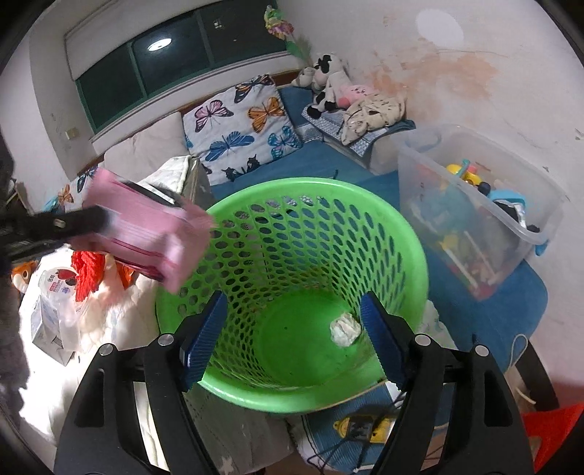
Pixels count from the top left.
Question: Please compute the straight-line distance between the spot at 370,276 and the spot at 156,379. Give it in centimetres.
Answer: 28.6

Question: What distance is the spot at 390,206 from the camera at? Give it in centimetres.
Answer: 23.3

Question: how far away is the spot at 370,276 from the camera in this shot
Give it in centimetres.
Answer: 29.4

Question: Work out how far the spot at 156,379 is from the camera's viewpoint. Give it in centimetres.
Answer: 4.9

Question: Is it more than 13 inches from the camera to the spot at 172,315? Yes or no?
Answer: no

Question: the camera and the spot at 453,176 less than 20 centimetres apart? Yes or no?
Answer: no

